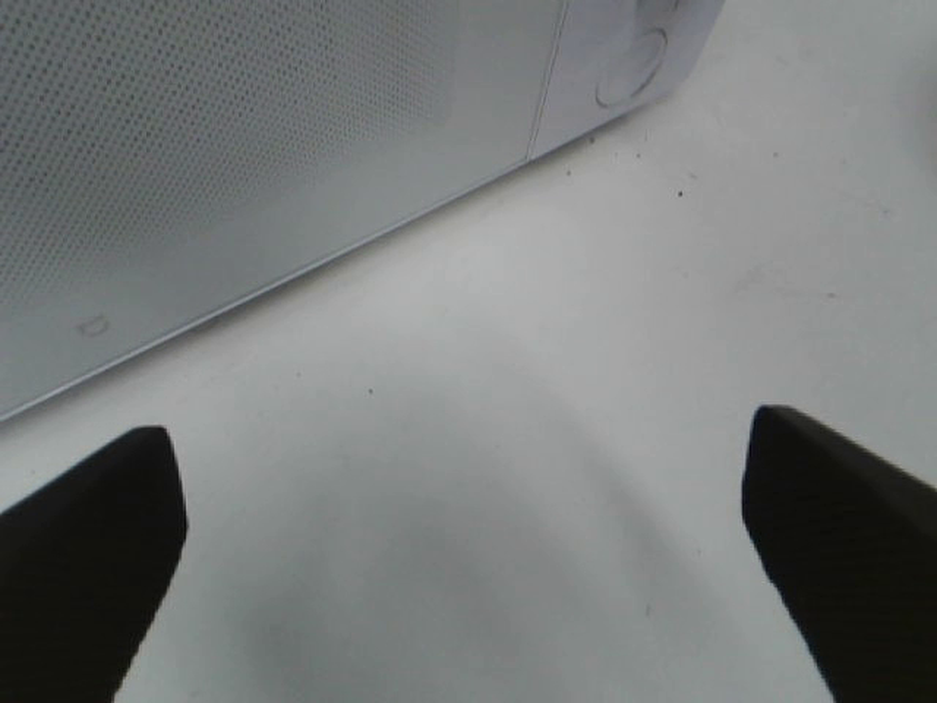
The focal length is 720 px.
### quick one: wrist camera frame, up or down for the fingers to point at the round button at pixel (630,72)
up

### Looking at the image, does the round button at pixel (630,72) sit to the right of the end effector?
Yes

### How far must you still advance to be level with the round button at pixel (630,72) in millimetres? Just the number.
219

